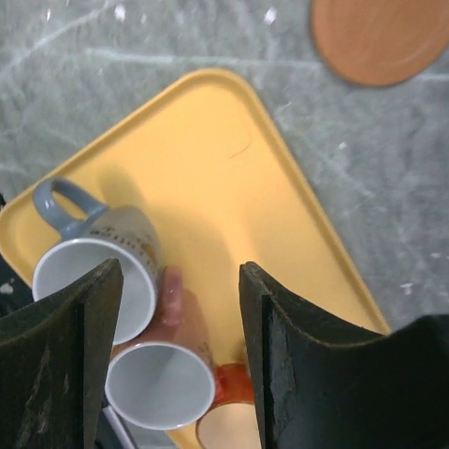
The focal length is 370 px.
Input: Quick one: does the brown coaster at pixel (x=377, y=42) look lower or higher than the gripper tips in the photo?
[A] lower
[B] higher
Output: B
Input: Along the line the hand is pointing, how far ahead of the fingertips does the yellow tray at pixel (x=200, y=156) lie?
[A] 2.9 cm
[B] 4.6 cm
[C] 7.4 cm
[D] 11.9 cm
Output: D
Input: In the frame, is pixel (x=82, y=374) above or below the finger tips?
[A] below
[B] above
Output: A
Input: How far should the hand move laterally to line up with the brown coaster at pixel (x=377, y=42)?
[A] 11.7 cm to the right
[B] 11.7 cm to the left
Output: A
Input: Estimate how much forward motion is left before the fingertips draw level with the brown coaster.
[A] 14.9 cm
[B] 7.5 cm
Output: A
